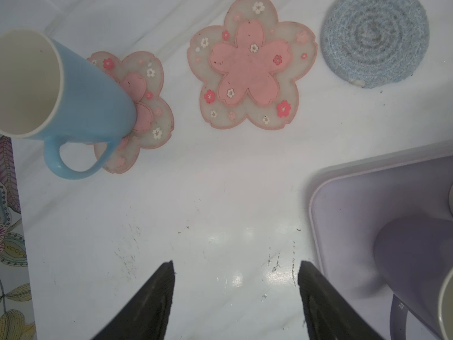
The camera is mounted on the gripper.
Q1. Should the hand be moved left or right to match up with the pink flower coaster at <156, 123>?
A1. left

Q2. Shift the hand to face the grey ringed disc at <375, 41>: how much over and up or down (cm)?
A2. 15.1 centimeters to the right, 10.7 centimeters up

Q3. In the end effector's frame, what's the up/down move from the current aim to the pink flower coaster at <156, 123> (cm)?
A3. 2.2 centimeters up

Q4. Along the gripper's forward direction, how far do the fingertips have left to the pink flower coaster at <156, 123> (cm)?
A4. 18.2 centimeters

